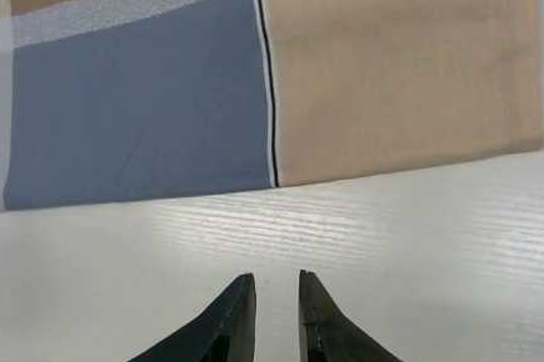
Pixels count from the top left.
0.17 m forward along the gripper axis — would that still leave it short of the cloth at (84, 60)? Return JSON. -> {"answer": true}
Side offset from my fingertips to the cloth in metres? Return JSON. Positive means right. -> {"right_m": -0.141}
